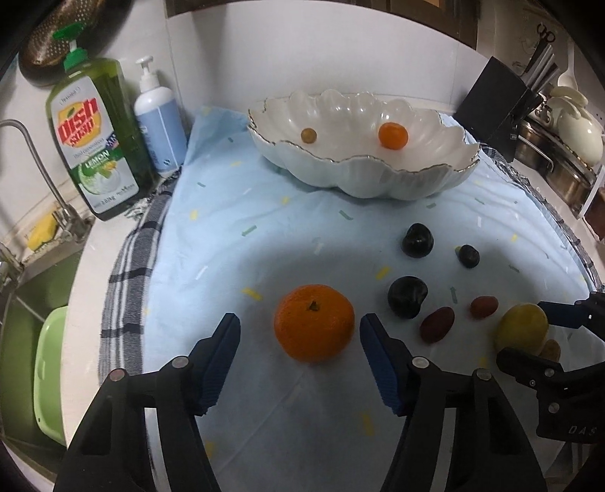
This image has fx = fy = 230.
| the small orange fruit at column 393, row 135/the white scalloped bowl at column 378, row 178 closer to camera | the white scalloped bowl |
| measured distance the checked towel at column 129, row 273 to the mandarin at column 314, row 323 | 18.1 cm |
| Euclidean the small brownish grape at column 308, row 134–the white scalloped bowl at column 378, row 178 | 18.1 cm |
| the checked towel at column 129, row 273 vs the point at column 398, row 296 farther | the checked towel at column 129, row 273 |
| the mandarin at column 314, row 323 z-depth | 11.7 cm |
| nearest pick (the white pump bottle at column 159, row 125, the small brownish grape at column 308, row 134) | the white pump bottle |
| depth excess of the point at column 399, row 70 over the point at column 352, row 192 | 12.5 cm |
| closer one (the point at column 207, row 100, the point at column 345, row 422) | the point at column 345, row 422 |
